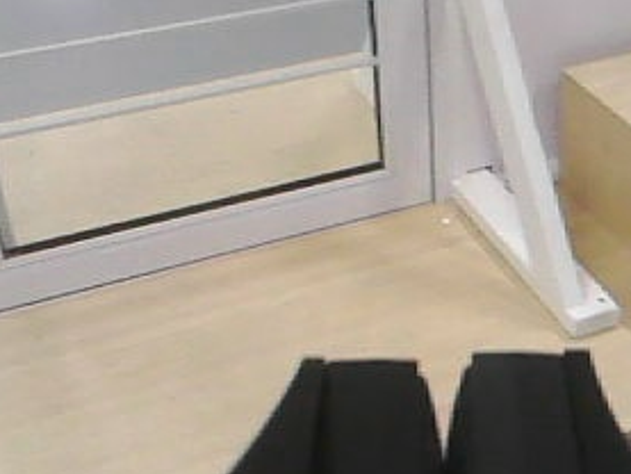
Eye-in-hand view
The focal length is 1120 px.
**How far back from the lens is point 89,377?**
That's 59.9 in.

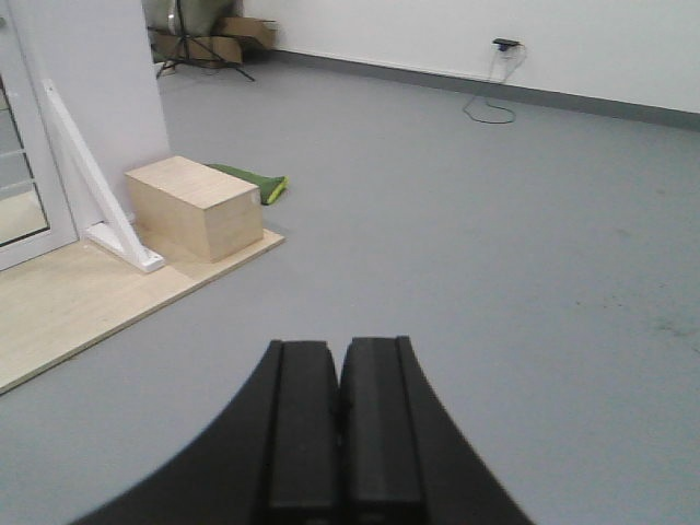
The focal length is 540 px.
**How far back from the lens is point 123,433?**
That's 48.7 in.

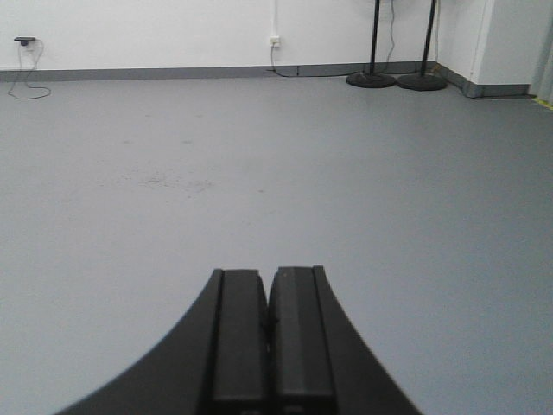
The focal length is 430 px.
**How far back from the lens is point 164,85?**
That's 140.3 in.

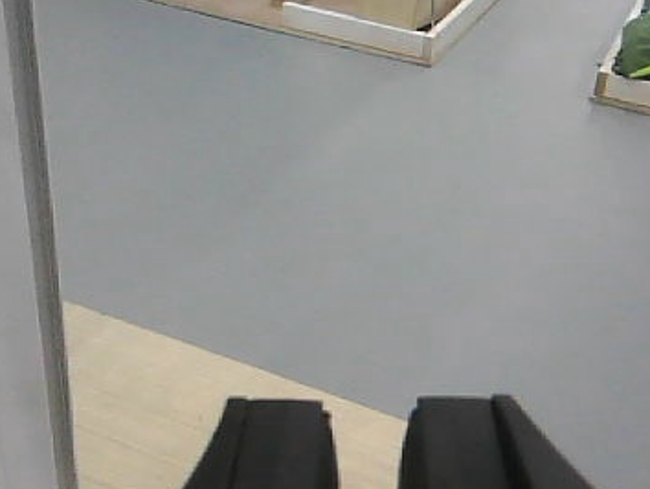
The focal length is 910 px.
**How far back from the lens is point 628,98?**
That's 105.4 in.

